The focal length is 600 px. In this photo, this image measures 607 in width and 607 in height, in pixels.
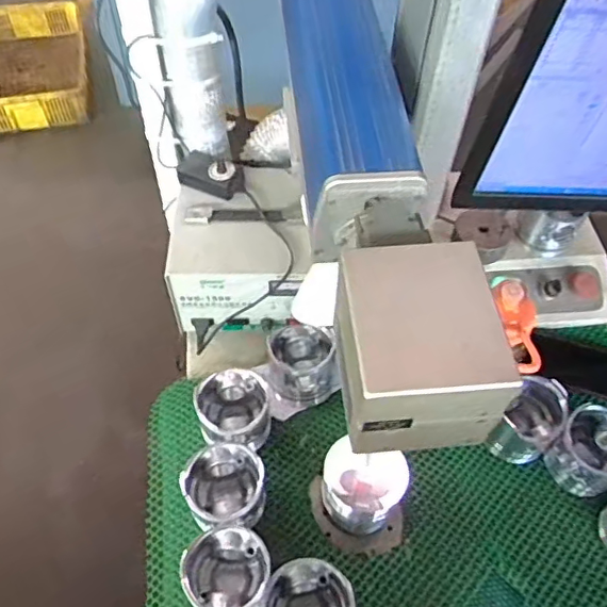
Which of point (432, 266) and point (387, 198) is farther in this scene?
point (387, 198)

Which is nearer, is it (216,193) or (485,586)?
(485,586)

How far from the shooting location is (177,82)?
810 mm

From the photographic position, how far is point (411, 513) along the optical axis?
717 mm

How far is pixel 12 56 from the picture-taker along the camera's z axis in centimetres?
231.4

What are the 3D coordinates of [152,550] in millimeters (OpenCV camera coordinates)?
(-177, 290, 700)

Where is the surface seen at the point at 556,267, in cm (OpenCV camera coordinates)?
(38.0, -5.4, 89.5)

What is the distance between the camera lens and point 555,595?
680 mm

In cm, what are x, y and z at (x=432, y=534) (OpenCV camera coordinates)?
(15.3, 27.3, 70.4)

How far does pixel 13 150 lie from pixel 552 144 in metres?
1.957

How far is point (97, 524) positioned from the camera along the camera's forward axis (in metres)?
1.403

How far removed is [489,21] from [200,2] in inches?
14.86

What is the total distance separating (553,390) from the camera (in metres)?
0.744

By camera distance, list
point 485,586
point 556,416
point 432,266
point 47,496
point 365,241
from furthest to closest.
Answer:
point 47,496 > point 556,416 > point 485,586 > point 365,241 > point 432,266

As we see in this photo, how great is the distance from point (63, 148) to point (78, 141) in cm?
6.1

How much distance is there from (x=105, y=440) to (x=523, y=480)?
1.166 metres

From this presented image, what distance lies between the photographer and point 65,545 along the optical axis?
4.505 ft

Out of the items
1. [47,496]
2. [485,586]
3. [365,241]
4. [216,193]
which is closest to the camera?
[365,241]

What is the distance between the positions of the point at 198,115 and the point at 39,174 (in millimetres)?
1428

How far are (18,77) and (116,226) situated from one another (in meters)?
0.824

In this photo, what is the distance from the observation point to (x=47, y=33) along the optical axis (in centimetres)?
243.8

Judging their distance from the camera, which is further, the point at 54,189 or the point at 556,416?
the point at 54,189

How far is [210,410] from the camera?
76.6cm
